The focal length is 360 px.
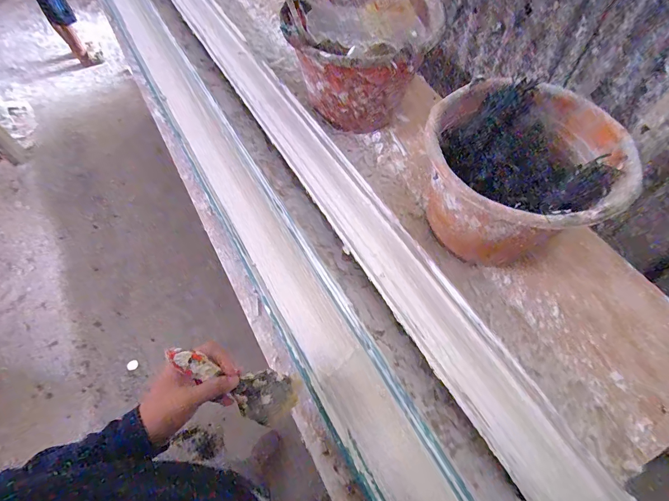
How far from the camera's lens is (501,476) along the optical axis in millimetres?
448

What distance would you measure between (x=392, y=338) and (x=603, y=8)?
3.146 feet

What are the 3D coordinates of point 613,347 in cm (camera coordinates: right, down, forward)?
(41.3, 14.4, 52.7)

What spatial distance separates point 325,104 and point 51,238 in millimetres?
1544

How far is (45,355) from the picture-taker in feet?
4.333

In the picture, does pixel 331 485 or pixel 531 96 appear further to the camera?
pixel 531 96

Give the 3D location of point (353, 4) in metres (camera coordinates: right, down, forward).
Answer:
(0.035, -0.459, 0.662)

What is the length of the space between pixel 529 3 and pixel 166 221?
62.59 inches

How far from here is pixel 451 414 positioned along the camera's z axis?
49.2 cm

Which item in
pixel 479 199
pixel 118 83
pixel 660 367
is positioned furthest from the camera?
pixel 118 83

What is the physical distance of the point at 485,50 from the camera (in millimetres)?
1173

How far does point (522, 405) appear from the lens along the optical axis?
1.438 ft

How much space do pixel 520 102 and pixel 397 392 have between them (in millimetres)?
477

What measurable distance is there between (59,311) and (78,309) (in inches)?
2.89

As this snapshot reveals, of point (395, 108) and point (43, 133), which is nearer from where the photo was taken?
point (395, 108)

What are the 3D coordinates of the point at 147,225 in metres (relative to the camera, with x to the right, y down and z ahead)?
(-0.863, -0.115, 1.643)

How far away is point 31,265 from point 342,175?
1.612 meters

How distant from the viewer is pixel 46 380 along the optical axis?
4.276 ft

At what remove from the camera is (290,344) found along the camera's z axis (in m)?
0.500

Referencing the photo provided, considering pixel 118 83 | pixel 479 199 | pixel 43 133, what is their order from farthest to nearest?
pixel 118 83 > pixel 43 133 > pixel 479 199

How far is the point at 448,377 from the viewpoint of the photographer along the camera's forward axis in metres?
0.485

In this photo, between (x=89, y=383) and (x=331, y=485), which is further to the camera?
(x=89, y=383)

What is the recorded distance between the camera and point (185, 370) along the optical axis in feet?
1.192
